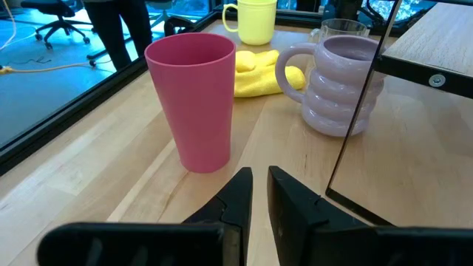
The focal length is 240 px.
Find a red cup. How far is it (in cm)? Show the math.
Pixel: (189, 58)
Opposite edges: (186, 168), (190, 33)
Size in pixels = √((190 − 186)² + (168 − 33)²) = 135 px
Actual size ≈ 14.1 cm
Distance = focal length × actual size ÷ size in pixels = 240 × 14.1 ÷ 135 = 25.1 cm
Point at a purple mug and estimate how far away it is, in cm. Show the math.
Pixel: (326, 108)
Opposite edges: (304, 119), (333, 36)
Size in pixels = √((333 − 304)² + (119 − 36)²) = 88 px
Actual size ≈ 10.7 cm
Distance = focal length × actual size ÷ size in pixels = 240 × 10.7 ÷ 88 = 29.2 cm
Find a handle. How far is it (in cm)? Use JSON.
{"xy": [304, 47], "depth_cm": 29.0}
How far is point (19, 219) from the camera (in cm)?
22.5
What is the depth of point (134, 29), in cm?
158.0
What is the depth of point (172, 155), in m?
0.288
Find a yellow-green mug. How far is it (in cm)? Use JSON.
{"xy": [261, 19], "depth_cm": 52.2}
